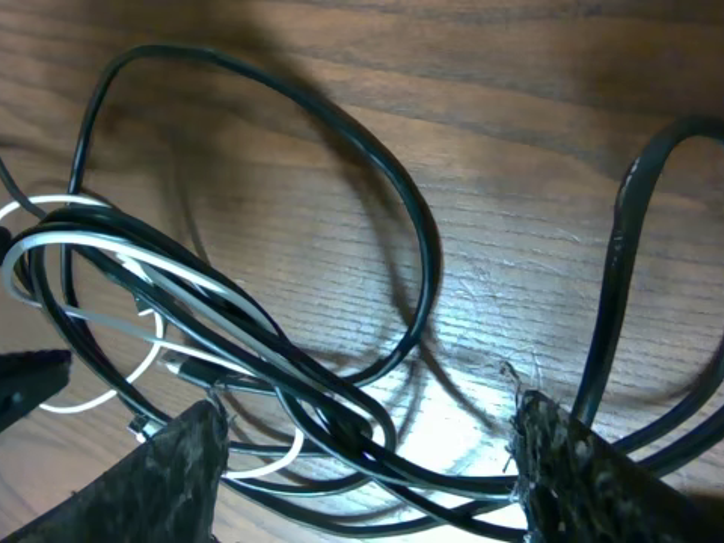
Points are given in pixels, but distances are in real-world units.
* **measured distance the spot at pixel [406, 94] to the spot at pixel [616, 181]:** 2.9 inches
* **farther one between the spot at pixel [160, 504] and the spot at pixel [150, 205]:** the spot at pixel [150, 205]
* **nearer to lens (the spot at pixel [622, 142] / the spot at pixel [406, 94]):** the spot at pixel [622, 142]
* **depth reading for the spot at pixel [655, 156]:** 5.5 inches
* **camera-to-spot at pixel [616, 181] distance:** 5.8 inches
* **depth to the spot at pixel [602, 121]:** 5.7 inches
